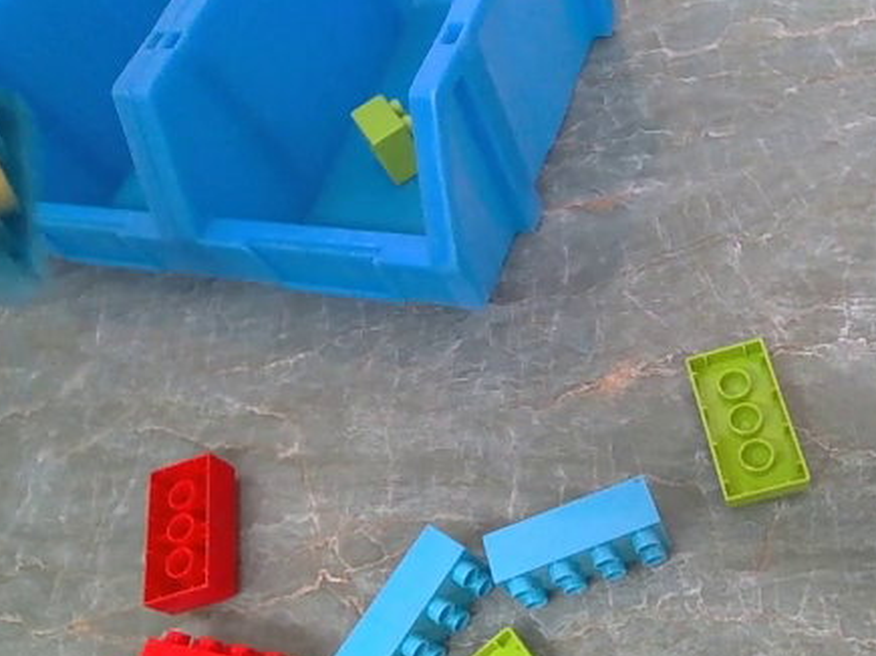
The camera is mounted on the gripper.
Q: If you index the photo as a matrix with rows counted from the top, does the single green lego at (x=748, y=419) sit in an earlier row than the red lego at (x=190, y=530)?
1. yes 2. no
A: 1. yes
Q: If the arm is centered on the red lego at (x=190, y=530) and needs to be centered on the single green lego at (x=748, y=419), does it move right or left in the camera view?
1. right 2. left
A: 1. right
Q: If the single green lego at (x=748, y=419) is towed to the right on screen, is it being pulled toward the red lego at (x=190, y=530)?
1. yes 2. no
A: 2. no
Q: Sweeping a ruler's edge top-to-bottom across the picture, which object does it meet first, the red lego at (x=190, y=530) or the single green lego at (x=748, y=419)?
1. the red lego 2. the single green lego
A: 2. the single green lego
